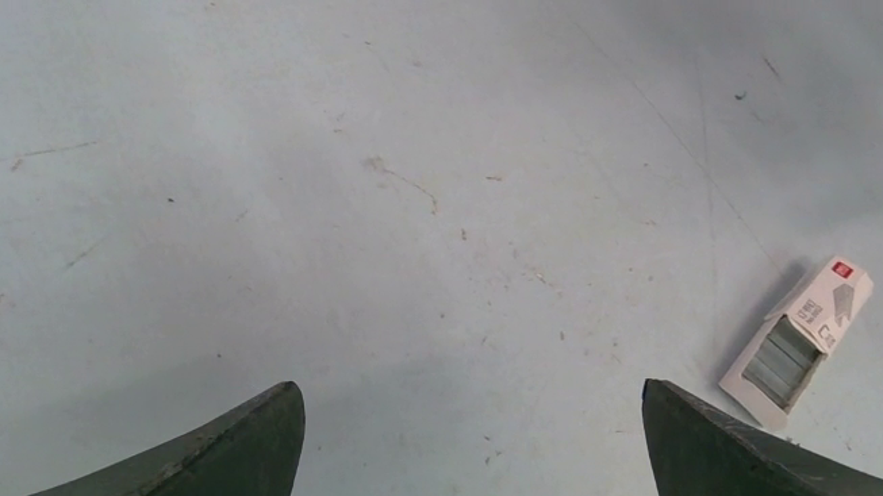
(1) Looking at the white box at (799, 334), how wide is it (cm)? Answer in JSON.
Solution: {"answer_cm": 3.4}
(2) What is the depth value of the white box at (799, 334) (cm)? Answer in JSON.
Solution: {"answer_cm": 26.9}
